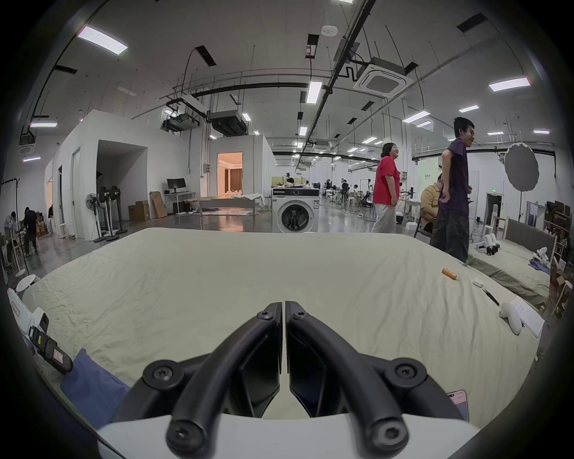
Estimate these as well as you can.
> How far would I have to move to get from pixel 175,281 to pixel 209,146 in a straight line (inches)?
Roughly 295 in.
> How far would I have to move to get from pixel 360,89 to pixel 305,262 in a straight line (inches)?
Roughly 168 in.
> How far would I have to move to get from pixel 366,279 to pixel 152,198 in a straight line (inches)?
Roughly 236 in.
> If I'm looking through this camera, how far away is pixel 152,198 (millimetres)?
Roughly 4228 mm.
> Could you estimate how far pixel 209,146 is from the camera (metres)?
Roughly 6.25 m.
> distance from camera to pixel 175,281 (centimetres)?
Roughly 45 cm.
